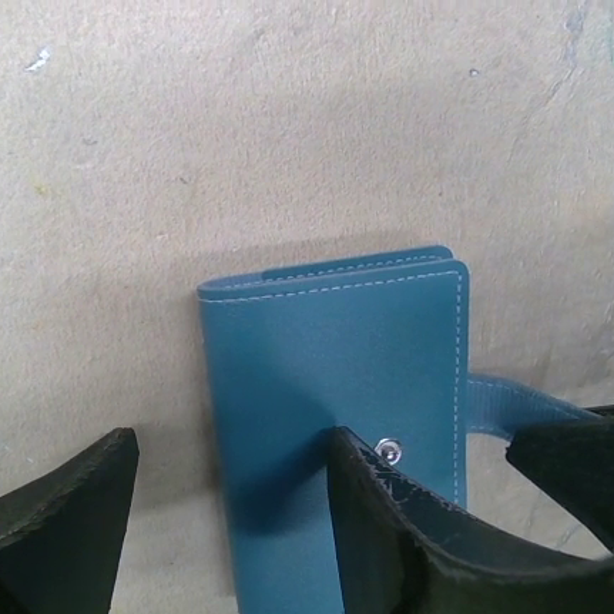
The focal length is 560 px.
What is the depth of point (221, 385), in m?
0.142
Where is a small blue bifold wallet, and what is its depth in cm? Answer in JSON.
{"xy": [354, 342], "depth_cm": 14.5}
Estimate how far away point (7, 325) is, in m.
0.141
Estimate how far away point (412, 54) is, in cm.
15.2
